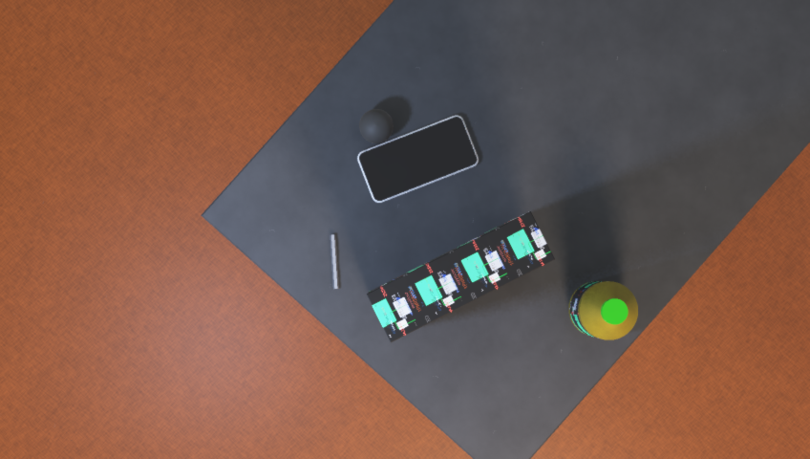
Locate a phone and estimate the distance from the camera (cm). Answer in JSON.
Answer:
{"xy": [417, 159], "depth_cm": 199.5}

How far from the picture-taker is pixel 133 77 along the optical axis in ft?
9.624

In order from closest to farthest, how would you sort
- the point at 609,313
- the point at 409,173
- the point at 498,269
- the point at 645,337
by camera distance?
the point at 498,269 → the point at 609,313 → the point at 409,173 → the point at 645,337

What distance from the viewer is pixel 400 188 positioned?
1.994m

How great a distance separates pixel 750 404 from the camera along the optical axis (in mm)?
2931

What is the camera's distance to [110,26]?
293.6 centimetres

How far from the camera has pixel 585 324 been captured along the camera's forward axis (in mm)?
1884

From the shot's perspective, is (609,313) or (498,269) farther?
(609,313)

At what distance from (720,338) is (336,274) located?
1165mm

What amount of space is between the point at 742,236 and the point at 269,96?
0.913 metres

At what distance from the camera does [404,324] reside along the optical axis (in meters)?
1.716

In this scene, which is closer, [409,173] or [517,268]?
[517,268]

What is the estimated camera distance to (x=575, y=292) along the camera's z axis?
1989 millimetres

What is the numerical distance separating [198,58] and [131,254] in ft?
1.253

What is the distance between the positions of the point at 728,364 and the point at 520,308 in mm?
1048

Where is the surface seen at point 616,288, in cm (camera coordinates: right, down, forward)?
(25.0, 6.9, 187.8)

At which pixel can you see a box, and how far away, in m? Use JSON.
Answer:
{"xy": [459, 276], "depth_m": 1.719}

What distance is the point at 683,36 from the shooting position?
79.24 inches

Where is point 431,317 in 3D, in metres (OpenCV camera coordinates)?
(0.028, 0.096, 1.717)
